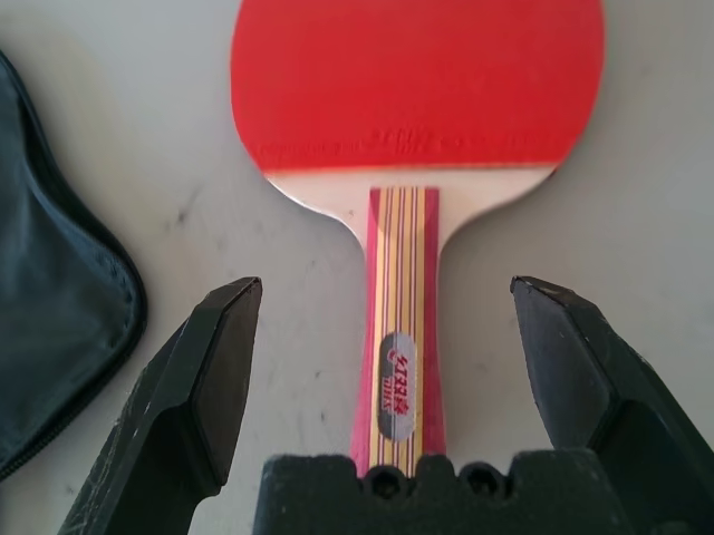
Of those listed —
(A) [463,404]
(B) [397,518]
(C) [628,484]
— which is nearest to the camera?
(B) [397,518]

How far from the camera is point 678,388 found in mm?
139

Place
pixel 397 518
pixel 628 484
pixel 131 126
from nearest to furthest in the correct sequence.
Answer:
pixel 397 518 < pixel 628 484 < pixel 131 126

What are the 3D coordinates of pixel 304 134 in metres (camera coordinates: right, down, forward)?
(-0.018, -0.053, 0.174)

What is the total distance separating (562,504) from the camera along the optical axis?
56 mm

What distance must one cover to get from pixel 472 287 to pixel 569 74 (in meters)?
0.09

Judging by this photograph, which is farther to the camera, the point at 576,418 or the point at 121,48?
the point at 121,48

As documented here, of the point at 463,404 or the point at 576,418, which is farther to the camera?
the point at 463,404

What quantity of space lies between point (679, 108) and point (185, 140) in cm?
20.2

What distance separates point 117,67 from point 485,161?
0.19m

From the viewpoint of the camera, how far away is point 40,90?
0.23 m

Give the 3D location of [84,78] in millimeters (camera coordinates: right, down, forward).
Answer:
(-136, -97, 221)

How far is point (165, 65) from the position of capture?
0.698 feet

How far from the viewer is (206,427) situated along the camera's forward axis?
8.0cm

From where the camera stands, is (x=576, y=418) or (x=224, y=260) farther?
(x=224, y=260)

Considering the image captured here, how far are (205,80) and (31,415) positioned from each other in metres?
0.16

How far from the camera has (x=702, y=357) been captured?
0.14 meters

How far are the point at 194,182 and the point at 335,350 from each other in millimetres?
99

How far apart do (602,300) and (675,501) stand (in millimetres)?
94

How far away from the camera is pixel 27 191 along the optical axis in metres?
0.20

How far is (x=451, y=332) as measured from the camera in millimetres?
157

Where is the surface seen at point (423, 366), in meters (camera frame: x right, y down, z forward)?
(0.022, 0.030, 0.132)

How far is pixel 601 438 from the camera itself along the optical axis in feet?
0.26
